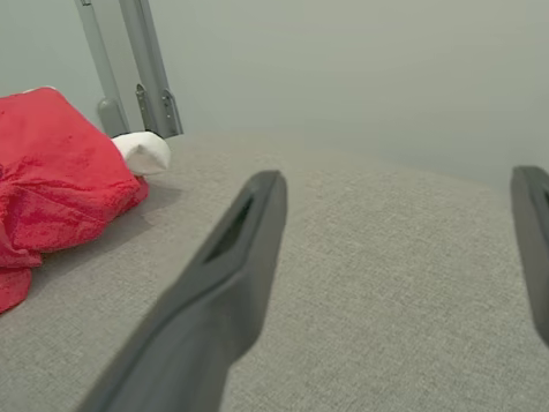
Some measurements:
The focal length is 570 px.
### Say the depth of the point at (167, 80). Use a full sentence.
The point at (167, 80) appears at a camera distance of 1.237m.

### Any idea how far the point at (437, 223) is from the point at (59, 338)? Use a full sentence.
Measured in 3D, the distance from the point at (437, 223) to the point at (59, 338) is 0.253m.

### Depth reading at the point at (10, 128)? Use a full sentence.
Measured from the camera, the point at (10, 128) is 0.469m away.

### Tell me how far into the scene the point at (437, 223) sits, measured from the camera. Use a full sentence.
From the lens, the point at (437, 223) is about 0.405m away.

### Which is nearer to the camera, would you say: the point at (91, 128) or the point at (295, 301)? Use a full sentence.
Weighing the point at (91, 128) against the point at (295, 301) for camera distance, the nearer is the point at (295, 301).

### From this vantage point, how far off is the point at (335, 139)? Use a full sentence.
The depth of the point at (335, 139) is 0.949m.

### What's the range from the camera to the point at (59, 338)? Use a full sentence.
The photo places the point at (59, 338) at a depth of 0.375m.

